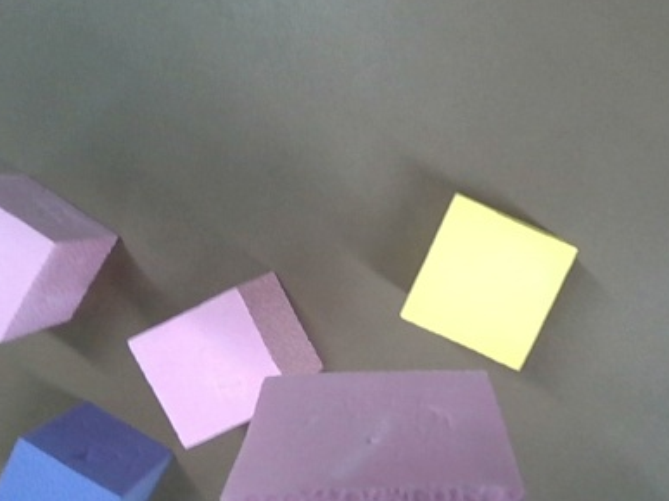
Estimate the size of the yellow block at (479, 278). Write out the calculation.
Real span ≈ 6.0 cm
Opposite edges: (427, 254), (548, 310)
Span in the image = sqrt((548 - 427)^2 + (310 - 254)^2) = 133 px
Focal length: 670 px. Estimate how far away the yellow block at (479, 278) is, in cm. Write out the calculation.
Distance = focal length * real span / span in the image = 670 * 6.0 / 133 = 30.2 cm
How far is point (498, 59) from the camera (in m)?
0.348
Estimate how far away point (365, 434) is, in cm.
14.2
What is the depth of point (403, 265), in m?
0.367
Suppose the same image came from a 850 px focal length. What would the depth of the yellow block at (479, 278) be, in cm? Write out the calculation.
Distance = focal length * real span / span in the image = 850 * 6.0 / 133 = 38.3 cm
